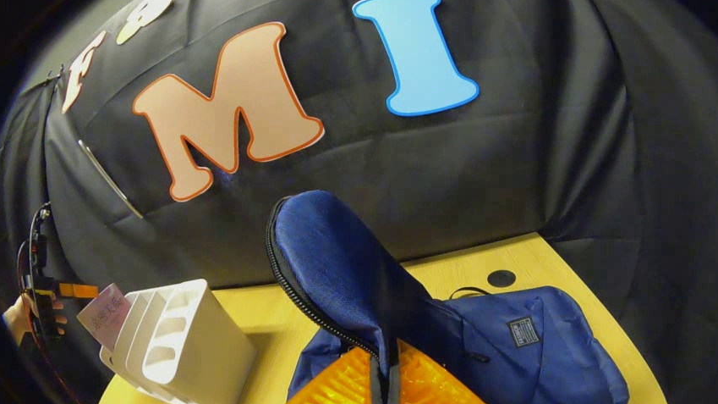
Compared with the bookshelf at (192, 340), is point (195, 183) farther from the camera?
Yes
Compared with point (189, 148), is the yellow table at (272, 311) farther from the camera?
Yes
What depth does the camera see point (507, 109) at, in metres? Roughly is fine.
Roughly 0.39 m
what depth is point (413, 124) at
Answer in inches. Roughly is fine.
Roughly 17 in
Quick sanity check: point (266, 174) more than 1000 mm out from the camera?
No
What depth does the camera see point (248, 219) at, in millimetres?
Roughly 546 mm
